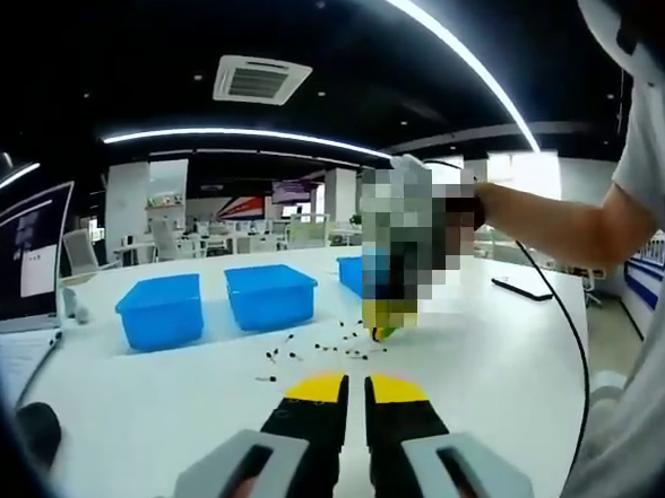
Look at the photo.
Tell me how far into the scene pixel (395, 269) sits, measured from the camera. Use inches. 10.0 inches
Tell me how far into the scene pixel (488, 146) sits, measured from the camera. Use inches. 144.9 inches
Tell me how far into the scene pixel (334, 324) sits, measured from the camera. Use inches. 12.4 inches
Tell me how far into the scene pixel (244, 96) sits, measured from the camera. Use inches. 89.7 inches
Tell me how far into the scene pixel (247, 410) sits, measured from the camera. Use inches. 5.6 inches
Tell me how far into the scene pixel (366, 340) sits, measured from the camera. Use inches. 10.5 inches
